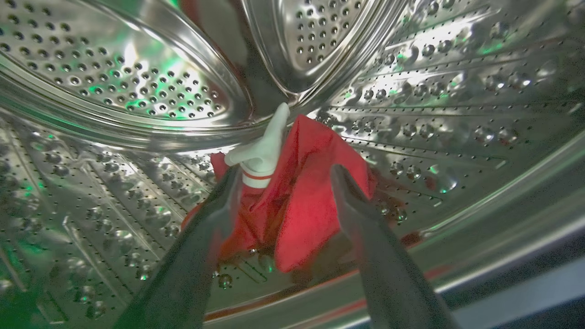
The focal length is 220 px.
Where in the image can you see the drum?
(137, 77)

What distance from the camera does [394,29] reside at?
0.971ft

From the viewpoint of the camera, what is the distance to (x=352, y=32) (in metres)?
0.315

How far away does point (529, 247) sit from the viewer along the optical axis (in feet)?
0.329

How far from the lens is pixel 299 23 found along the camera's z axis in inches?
11.37

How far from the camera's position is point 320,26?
0.988ft

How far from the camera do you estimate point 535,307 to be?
9.4 cm

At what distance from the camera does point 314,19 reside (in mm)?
292

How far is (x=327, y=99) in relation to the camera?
1.170ft
